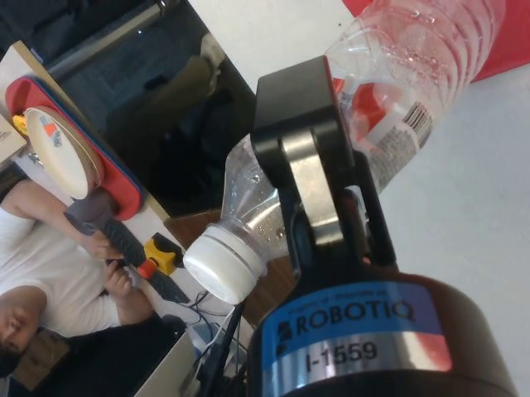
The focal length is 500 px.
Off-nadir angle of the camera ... 59°
